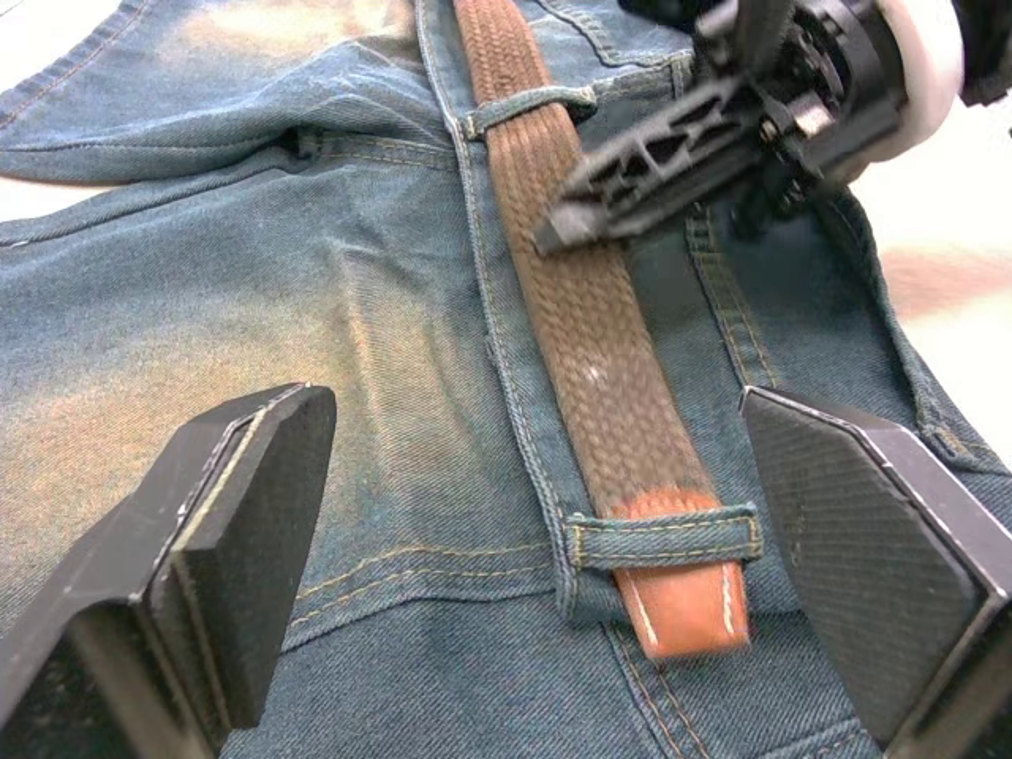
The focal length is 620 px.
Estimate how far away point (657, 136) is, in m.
0.166
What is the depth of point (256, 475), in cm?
6.8
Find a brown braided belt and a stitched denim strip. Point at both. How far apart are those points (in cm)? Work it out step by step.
Brown braided belt: at (644, 473), depth ≈ 15.6 cm
Stitched denim strip: at (701, 536), depth ≈ 14.3 cm
Offset across the image ≈ 1.7 cm
Depth offset = 15.6 - 14.3 = 1.3 cm
Distance = sqrt(offset across the image^2 + depth offset^2) = sqrt(1.7^2 + 1.3^2) = 2.1 cm
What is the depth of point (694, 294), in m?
0.207
